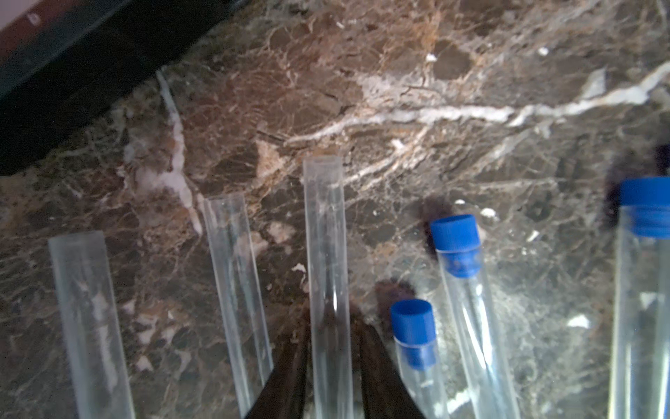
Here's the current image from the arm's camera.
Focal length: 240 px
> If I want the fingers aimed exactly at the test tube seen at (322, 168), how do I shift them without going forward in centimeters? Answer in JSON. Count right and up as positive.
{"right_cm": -0.3, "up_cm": 5.6}
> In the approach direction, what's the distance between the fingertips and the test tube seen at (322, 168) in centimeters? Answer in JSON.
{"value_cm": 3.1}
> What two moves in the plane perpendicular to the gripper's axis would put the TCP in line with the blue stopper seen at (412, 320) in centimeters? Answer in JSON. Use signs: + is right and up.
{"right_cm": 3.0, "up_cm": 1.4}
